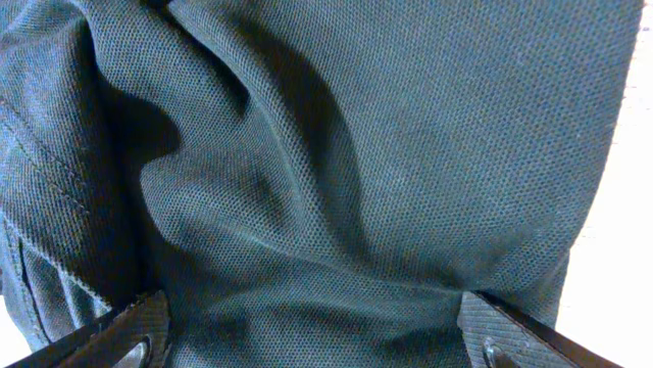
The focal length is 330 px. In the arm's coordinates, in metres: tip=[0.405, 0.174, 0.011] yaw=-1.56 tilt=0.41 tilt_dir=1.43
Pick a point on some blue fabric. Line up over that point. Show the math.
Blue fabric: pixel (311, 163)
Spot straight below the gripper: (332, 289)
Gap right in the picture ~ -0.008 m
Gap up in the picture ~ 0.038 m
Picture right, in the arm's axes = (cos(yaw), sin(yaw)) = (cos(-1.56), sin(-1.56)) = (0.011, -1.000)
Picture up, in the arm's axes = (-sin(yaw), cos(yaw)) = (1.000, 0.011)
Move = gap right * picture right + gap up * picture up = -0.008 * (0.011, -1.000) + 0.038 * (1.000, 0.011) = (0.038, 0.008) m
New position = tip + move = (0.405, 0.174) + (0.038, 0.008) = (0.443, 0.182) m
Length of the move = sqrt(0.038**2 + 0.008**2) = 0.039 m
Lined up to begin with (within 0.02 m)? 0.039 >= 0.02, so no
